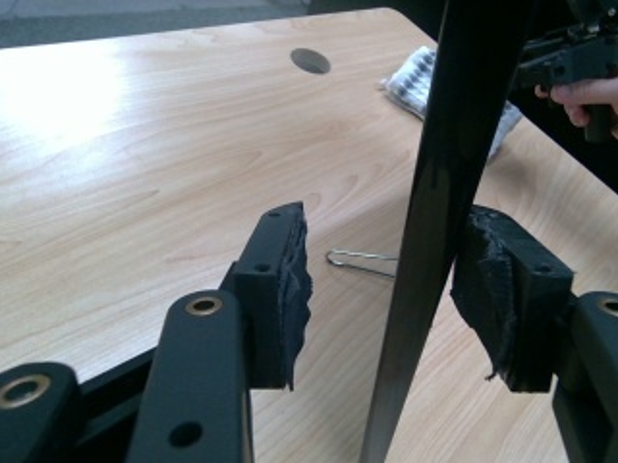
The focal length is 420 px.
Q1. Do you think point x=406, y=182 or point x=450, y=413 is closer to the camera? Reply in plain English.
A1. When point x=406, y=182 and point x=450, y=413 are compared by distance to the camera, the closer is point x=450, y=413.

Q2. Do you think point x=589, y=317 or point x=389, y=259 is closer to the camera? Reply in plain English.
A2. When point x=589, y=317 and point x=389, y=259 are compared by distance to the camera, the closer is point x=589, y=317.

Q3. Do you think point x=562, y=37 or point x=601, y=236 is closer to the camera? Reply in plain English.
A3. When point x=562, y=37 and point x=601, y=236 are compared by distance to the camera, the closer is point x=562, y=37.

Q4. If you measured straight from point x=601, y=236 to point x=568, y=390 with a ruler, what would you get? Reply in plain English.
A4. The real-world distance between point x=601, y=236 and point x=568, y=390 is approximately 47.5 centimeters.

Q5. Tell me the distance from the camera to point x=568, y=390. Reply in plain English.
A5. By my estimate, point x=568, y=390 is 7.2 centimeters from the camera.

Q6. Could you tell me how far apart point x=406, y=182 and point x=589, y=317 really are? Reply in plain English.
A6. distance from point x=406, y=182 to point x=589, y=317 is roughly 35.4 centimeters

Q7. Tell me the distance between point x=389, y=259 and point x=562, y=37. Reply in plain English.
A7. Measured in 3D, the distance from point x=389, y=259 to point x=562, y=37 is 27.9 centimeters.

